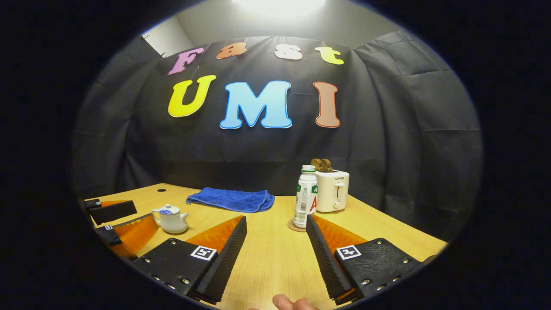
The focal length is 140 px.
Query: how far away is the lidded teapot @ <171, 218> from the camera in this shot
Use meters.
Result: Seen from the camera, the lidded teapot @ <171, 218> lies at a depth of 0.227 metres.
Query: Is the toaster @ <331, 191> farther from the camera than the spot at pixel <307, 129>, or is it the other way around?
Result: Comparing the spot at pixel <307, 129> and the toaster @ <331, 191>, the more distant object is the spot at pixel <307, 129>.
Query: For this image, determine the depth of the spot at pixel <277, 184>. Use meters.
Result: Along the camera's viewing axis, the spot at pixel <277, 184> is 0.656 metres out.
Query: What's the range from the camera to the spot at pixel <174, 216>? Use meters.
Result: The depth at the spot at pixel <174, 216> is 0.239 metres.
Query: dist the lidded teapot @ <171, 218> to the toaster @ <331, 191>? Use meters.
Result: The lidded teapot @ <171, 218> and the toaster @ <331, 191> are 0.484 metres apart.
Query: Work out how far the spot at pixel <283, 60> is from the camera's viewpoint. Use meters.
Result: The depth of the spot at pixel <283, 60> is 0.629 metres.
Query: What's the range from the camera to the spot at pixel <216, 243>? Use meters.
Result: The z-distance from the camera to the spot at pixel <216, 243> is 0.083 metres.
